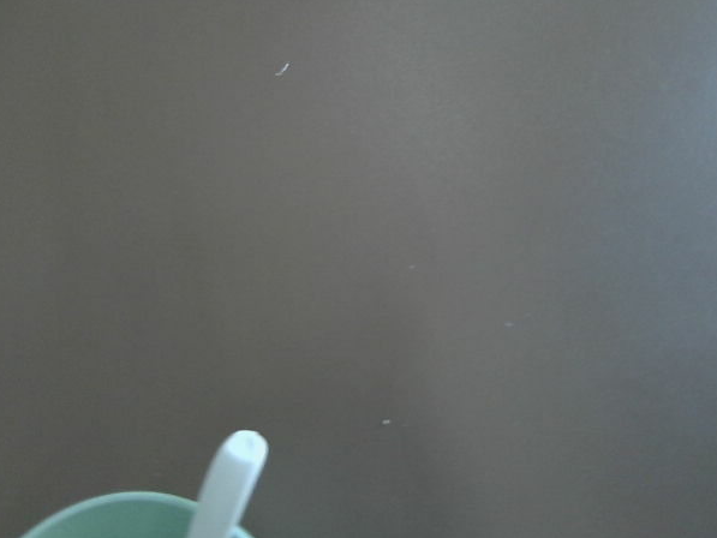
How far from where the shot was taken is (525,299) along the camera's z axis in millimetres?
286

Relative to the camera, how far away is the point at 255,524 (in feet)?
0.858

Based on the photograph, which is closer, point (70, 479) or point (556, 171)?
point (70, 479)

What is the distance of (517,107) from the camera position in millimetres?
316

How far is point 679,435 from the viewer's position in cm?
26.5

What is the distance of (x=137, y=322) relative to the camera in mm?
291

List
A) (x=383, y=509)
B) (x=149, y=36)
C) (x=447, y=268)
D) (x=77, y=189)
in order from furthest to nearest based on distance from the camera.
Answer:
(x=149, y=36), (x=77, y=189), (x=447, y=268), (x=383, y=509)

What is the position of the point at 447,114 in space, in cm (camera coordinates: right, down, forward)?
(5.1, -8.8, 31.7)

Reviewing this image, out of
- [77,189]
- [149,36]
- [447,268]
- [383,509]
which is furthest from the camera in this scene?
[149,36]

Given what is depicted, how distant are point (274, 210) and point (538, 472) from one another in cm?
18.8

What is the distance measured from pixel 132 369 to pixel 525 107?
10.11 inches

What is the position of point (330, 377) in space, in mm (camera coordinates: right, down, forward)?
(-14, 54, 279)

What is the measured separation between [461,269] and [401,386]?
0.068 metres

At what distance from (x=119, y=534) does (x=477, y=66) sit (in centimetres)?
30.5

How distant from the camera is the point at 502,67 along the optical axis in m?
0.324

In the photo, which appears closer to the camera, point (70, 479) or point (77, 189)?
point (70, 479)

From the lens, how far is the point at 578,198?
30.0 centimetres

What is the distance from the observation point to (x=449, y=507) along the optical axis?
0.260 metres

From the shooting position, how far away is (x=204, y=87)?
32.9cm

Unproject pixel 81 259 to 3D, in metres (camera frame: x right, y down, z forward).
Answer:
(-0.152, -0.005, 0.302)

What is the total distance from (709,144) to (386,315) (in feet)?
0.660

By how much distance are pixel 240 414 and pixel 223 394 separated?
0.53 inches
